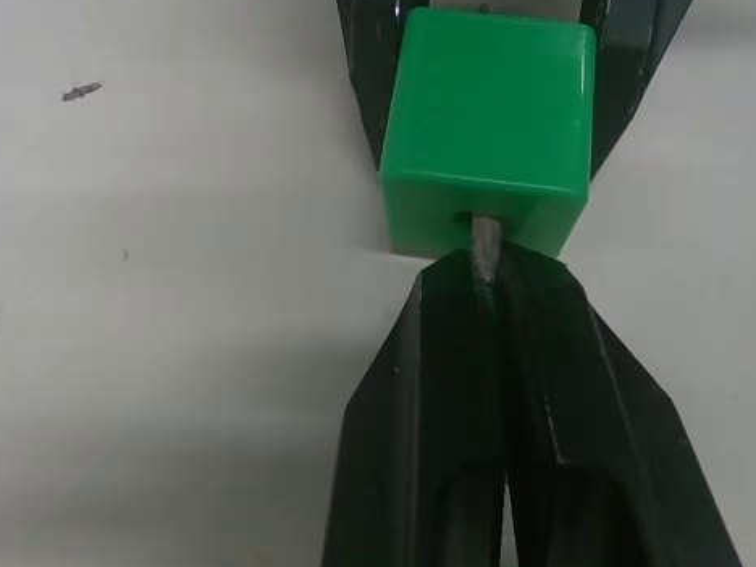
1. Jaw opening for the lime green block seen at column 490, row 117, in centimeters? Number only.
2.7
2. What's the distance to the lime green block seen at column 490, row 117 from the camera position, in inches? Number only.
3.4
